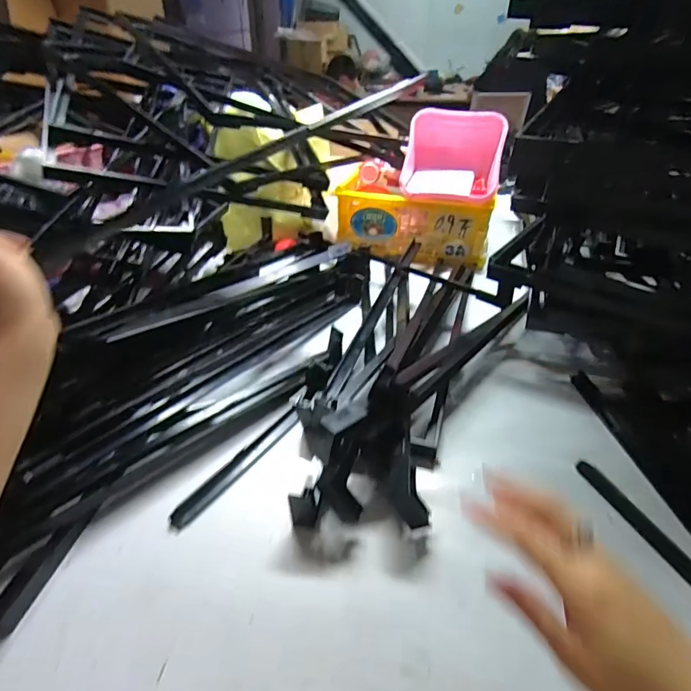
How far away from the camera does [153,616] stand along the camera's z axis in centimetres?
41.2

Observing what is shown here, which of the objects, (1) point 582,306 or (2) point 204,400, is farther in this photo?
(1) point 582,306

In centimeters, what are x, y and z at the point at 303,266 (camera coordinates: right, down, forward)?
(-8.4, -15.8, 87.5)

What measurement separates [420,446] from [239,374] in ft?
0.927

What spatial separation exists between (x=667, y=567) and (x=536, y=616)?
30.8 cm

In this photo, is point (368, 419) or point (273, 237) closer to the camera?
point (368, 419)

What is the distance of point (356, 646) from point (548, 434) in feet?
1.178

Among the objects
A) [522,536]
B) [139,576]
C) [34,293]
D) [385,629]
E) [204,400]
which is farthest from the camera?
[204,400]

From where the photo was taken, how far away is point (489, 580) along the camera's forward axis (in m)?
0.260

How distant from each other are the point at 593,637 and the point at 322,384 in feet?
1.451

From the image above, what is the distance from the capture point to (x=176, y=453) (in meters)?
0.545

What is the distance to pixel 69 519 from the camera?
1.539 feet

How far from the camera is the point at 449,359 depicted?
0.640m

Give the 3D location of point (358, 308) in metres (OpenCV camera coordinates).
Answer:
(0.025, -0.071, 0.840)

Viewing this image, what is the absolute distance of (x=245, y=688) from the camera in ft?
1.201

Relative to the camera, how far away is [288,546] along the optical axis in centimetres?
46.3

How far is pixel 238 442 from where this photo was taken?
56.9 cm

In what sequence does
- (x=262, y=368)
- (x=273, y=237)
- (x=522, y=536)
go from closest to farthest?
(x=522, y=536) < (x=262, y=368) < (x=273, y=237)

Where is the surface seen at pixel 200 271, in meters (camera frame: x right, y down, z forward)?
(-0.281, -0.143, 0.845)

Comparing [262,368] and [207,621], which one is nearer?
[207,621]

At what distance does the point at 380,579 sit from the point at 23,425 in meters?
0.342

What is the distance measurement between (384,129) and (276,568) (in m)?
1.123

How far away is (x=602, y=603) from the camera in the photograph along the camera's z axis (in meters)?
0.233
